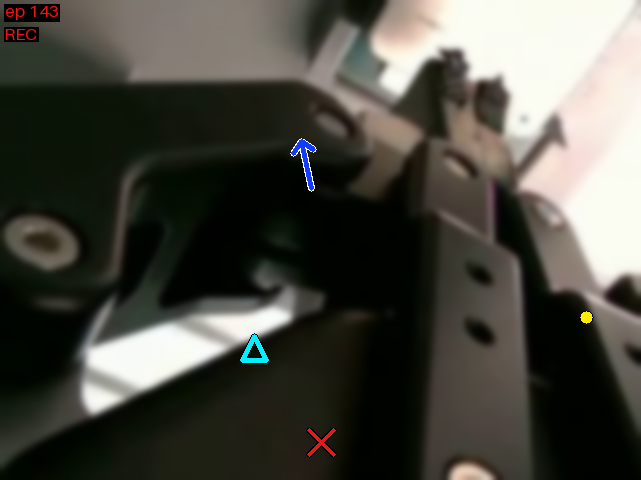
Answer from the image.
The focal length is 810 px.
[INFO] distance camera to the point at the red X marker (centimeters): 8
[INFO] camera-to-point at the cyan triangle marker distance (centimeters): 9
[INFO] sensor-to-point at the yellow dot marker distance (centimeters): 10
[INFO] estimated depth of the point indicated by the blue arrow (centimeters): 11
